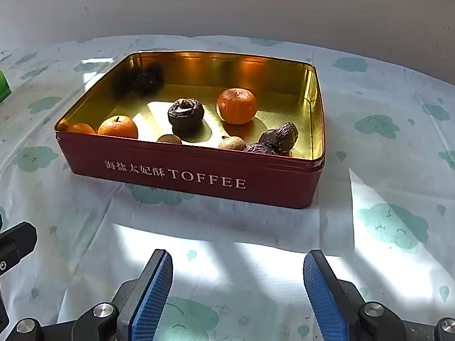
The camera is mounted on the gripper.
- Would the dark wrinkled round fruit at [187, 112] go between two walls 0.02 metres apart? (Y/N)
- N.
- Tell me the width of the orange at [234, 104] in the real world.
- About 4.2 centimetres.
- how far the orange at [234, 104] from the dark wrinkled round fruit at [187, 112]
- About 4.9 centimetres.
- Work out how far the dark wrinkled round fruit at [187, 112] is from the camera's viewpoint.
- About 27.1 centimetres.
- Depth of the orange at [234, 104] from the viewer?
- About 27.6 centimetres.
